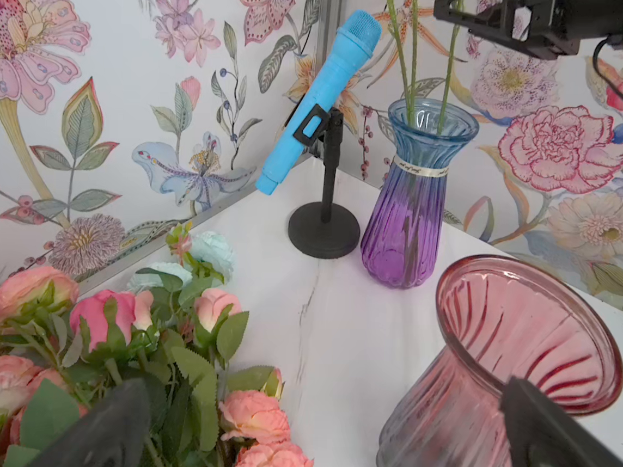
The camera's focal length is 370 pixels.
With 0.8 meters more along my pointing direction, would I still be short of the toy blue microphone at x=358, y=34? Answer yes or no. Answer: no
With 0.5 meters more along my pointing direction, would I still be short of the stem at x=6, y=106? Answer yes or no. Answer: no
to reach the toy blue microphone do the jaws go right? Answer yes or no. Answer: yes
